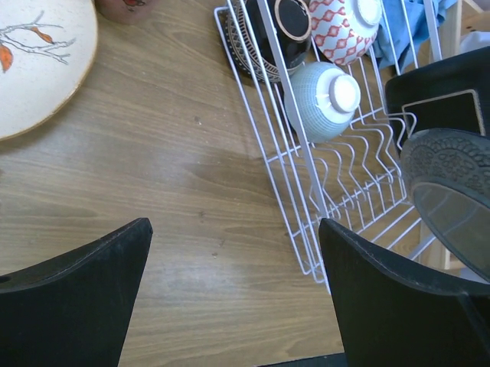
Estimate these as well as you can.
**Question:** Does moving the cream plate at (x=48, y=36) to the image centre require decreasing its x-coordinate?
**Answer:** no

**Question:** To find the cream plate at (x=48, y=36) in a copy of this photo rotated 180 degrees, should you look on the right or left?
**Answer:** right

